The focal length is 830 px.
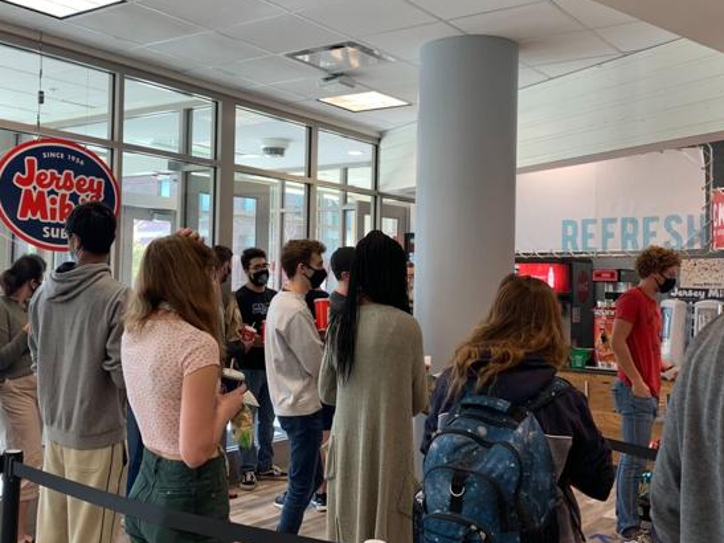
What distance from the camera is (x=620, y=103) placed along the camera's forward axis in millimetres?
5951

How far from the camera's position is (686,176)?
965 cm

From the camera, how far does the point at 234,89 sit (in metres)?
6.48

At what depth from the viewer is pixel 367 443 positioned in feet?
9.02

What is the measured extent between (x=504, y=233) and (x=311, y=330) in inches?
80.3

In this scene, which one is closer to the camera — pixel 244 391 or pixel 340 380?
pixel 244 391

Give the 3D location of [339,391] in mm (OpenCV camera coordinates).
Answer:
(-79, 410, 2854)

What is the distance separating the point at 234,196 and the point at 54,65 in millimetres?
1832

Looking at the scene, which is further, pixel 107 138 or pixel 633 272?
pixel 633 272

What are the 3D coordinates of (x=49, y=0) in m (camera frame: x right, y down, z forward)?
(-1.75, -1.52, 4.51)

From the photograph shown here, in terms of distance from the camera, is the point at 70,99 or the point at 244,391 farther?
the point at 70,99

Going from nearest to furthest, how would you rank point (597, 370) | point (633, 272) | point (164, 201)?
point (164, 201), point (597, 370), point (633, 272)

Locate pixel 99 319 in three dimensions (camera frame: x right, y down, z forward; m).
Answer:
(-0.88, 0.16, 2.74)

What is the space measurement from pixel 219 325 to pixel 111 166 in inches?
142

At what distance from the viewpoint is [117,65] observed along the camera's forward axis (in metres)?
5.57

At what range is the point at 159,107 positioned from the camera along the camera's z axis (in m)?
5.98

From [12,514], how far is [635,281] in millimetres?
8132

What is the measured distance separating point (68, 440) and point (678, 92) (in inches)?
178

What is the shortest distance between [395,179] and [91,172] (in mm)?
3620

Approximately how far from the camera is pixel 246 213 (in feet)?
22.3

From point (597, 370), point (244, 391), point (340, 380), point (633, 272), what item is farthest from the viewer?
point (633, 272)

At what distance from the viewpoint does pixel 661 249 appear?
4.58 meters

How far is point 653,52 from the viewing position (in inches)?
223
